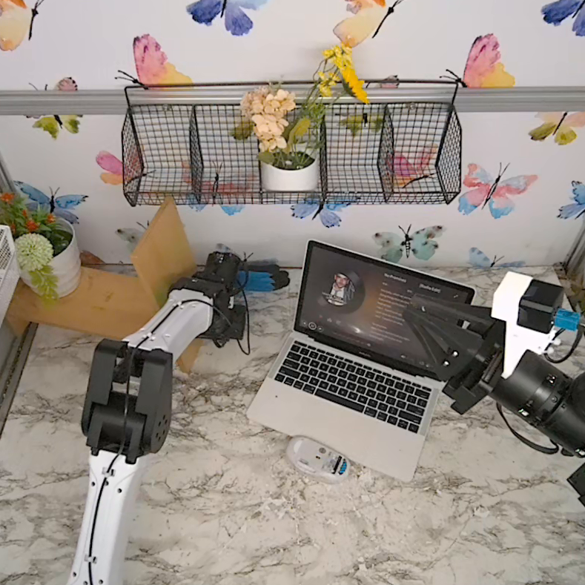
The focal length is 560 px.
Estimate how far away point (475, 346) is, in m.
0.492
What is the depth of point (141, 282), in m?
0.880
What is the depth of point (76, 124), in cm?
101.6
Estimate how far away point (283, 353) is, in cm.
108.0
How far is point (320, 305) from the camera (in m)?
1.057
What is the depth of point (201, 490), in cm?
91.5
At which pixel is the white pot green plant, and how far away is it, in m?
(47, 253), 0.956 m
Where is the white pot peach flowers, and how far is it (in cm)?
(290, 136), 87.9 cm
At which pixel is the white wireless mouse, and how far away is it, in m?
(309, 454), 0.922 m
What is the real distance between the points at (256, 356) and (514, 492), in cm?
50.9
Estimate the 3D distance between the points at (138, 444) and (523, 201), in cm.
89.6
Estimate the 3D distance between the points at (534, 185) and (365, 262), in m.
0.412
